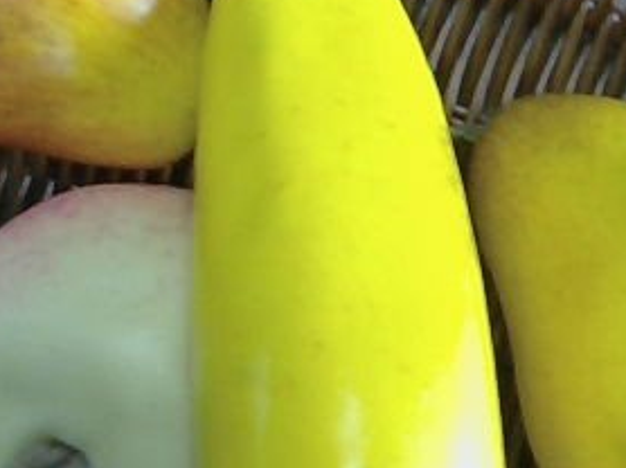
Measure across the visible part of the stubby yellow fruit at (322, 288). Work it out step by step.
Actual size: about 3.7 cm
Opposite edges: (195, 292), (481, 284)
Apparent size = sqrt((481 - 195)^2 + (292 - 284)^2) = 286 px
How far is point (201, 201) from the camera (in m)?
0.15
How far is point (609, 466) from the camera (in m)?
0.15
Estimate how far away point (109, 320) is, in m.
0.16
